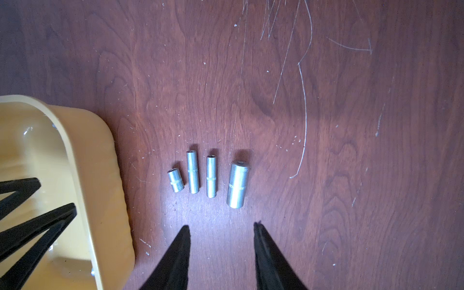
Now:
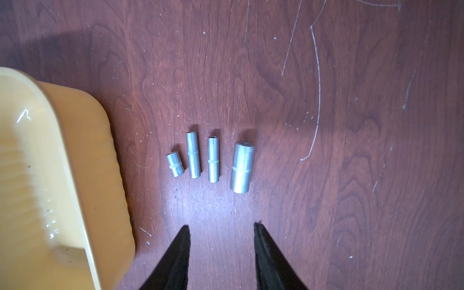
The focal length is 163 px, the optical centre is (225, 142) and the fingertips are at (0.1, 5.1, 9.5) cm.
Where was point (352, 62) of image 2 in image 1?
[333, 95]
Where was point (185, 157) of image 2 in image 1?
[185, 173]
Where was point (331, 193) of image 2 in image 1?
[316, 208]
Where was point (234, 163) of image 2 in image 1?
[230, 180]
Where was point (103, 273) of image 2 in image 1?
[107, 284]
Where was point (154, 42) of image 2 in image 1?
[158, 69]
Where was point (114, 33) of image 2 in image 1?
[121, 59]
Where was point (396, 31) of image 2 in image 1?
[369, 71]
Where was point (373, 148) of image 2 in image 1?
[352, 168]
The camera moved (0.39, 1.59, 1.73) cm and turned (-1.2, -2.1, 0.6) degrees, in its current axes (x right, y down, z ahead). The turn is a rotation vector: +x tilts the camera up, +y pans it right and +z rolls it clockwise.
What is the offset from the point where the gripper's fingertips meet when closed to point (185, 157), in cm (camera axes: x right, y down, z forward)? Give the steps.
Same point in image 1: (185, 173)
Lens distortion: small, but non-square pixels can throw off triangulation
Depth ≈ 18.4 cm
Right of the camera ≈ -4.5 cm
Down from the camera ≈ 1.5 cm
Offset = (right, down, depth) - fingertips = (-4.5, 1.5, 18.4) - (0.1, 5.1, 9.5) = (-4.6, -3.6, 8.9) cm
Between the fingers? no
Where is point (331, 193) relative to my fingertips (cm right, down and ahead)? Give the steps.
Same point in image 1: (316, 208)
Lens distortion: small, but non-square pixels can throw off triangulation
Depth ≈ 16.3 cm
Right of the camera ≈ 10.6 cm
Down from the camera ≈ 4.8 cm
Offset = (right, down, depth) - fingertips = (10.6, 4.8, 16.3) - (0.1, 5.1, 9.5) = (10.5, -0.3, 6.8) cm
Between the fingers? no
